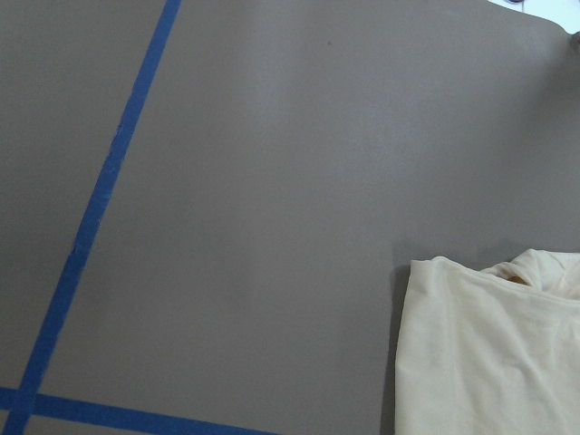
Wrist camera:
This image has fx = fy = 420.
Work out how far the spot at pixel [341, 101] is from the camera's viewpoint. Report lengths in inches.
12.5

Who's farther from the camera here, the spot at pixel [512, 148] or the spot at pixel [145, 87]?
spot at pixel [512, 148]

Please report the distance between the lens and the spot at pixel [162, 246]. Report lengths in inches.
9.8

Is the spot at pixel [468, 419] out past 6 in from the camera? Answer yes or no.
Yes.

Which is nearer to us in this shot, the spot at pixel [106, 263] or the spot at pixel [420, 111]?
spot at pixel [106, 263]

